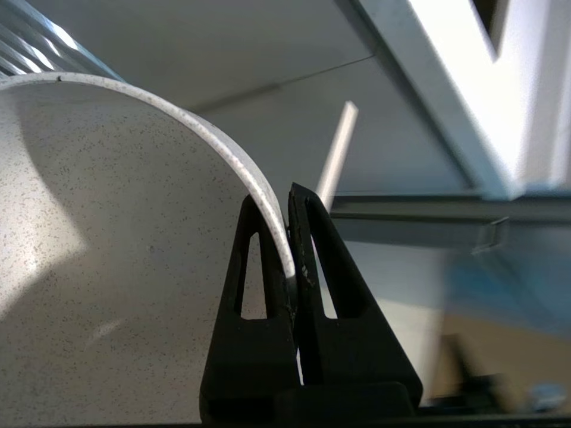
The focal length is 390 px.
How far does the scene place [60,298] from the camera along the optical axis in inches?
6.47

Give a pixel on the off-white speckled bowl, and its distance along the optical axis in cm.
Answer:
(52, 250), 16.3 cm

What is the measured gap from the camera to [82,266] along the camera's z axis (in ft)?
0.554

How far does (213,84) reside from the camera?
1.648 ft

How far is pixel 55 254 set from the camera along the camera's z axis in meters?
0.163

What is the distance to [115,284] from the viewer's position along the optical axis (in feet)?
0.566

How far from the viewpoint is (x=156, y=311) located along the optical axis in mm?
173

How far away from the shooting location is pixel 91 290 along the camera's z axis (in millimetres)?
170

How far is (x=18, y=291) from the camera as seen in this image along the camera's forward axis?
0.155 m
